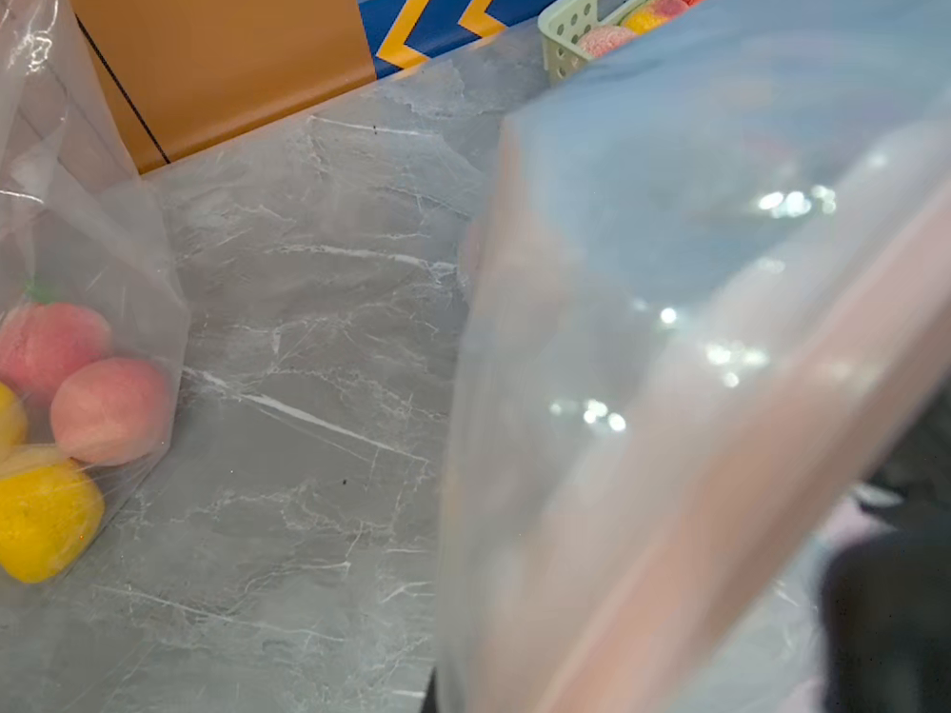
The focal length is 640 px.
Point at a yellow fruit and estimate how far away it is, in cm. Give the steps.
Location: (36, 512)
Endpoints: (19, 473), (55, 574)
Size in the image = sqrt((55 - 19)**2 + (574 - 473)**2) = 107 px
Real size ~ 5.6 cm
Depth = focal length * real size / size in the image = 640 * 5.6 / 107 = 33.5 cm
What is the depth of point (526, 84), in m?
0.550
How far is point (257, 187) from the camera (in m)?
0.519
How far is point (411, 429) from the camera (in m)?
0.396
